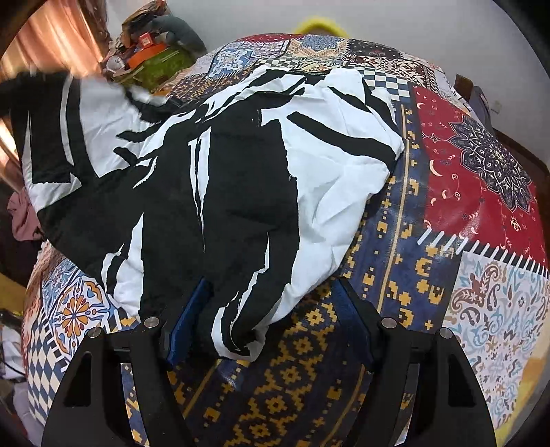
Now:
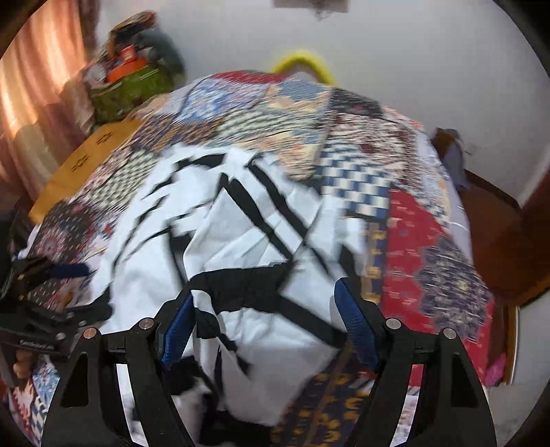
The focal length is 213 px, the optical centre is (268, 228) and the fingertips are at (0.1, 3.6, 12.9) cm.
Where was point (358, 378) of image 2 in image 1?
[425, 230]
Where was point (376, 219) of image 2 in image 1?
[403, 103]
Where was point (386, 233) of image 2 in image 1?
[414, 112]
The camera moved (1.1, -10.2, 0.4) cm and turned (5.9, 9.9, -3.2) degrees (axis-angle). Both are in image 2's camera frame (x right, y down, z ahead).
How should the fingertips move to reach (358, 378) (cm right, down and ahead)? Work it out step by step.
Same point in image 1: (425, 230)
Lens distortion: too large to triangulate
Depth by eye: about 12.9 cm
Right of the camera: about 7.3 cm
Down from the camera: about 12.1 cm
From the fingertips = (right, down, depth) - fingertips = (7.3, 12.1, 12.9) - (0.1, 3.6, 12.9) = (7.2, 8.5, 0.0) cm
Would closing now pinch that exact spot? no
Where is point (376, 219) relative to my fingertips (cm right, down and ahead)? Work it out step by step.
Same point in image 1: (403, 103)
Lens distortion: too large to triangulate
Depth by eye: about 20.1 cm
Right of the camera: about 11.2 cm
Down from the camera: about -0.9 cm
From the fingertips = (right, down, depth) - fingertips = (11.2, -0.9, 20.1) - (0.1, 3.6, 12.9) = (11.1, -4.5, 7.2) cm
Would closing now pinch that exact spot? no
